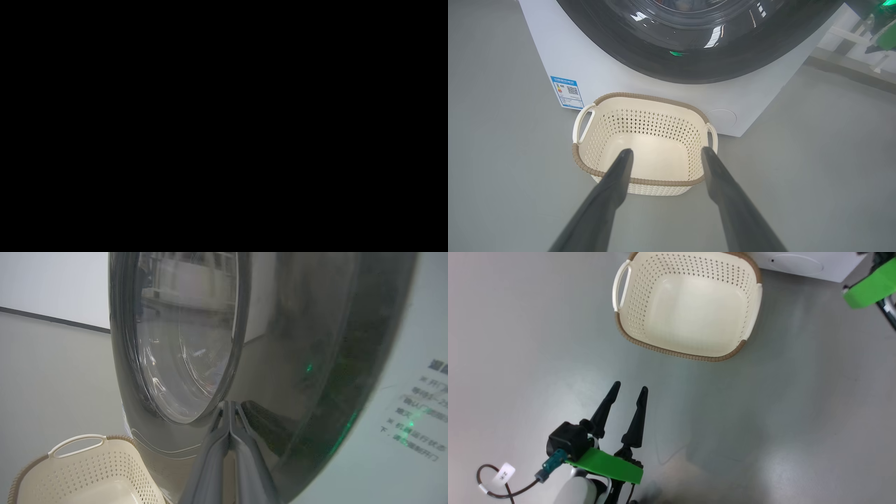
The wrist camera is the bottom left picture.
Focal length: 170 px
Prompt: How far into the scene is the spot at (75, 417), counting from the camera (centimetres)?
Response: about 58.2 centimetres

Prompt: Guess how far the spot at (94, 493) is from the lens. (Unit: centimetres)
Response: about 40.6 centimetres

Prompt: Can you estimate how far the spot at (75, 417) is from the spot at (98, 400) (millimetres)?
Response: about 112 millimetres

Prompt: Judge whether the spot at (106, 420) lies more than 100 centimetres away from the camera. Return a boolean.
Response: false

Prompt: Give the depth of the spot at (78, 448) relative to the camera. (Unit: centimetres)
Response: about 38.6 centimetres

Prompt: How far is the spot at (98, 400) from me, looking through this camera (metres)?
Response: about 0.683 metres

